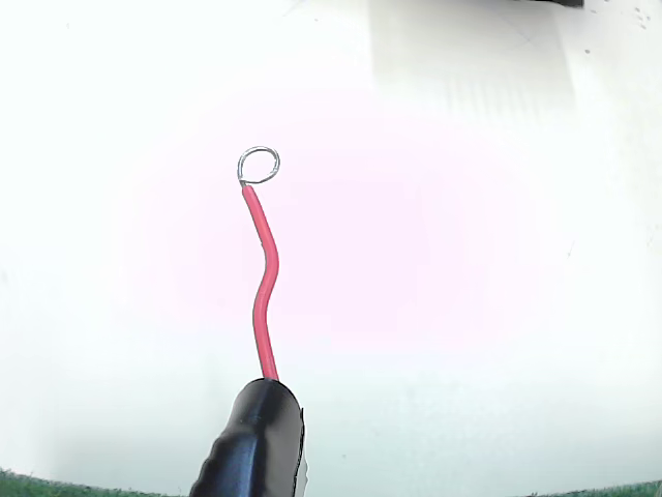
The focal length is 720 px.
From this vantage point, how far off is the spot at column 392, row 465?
Estimated at 8.9 inches.
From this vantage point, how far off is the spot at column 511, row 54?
Estimated at 11.8 inches.
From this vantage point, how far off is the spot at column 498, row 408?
Estimated at 9.2 inches.
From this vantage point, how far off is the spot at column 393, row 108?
Estimated at 11.2 inches.
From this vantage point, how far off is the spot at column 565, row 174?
Estimated at 10.8 inches.
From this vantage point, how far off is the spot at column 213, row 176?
Estimated at 10.5 inches.
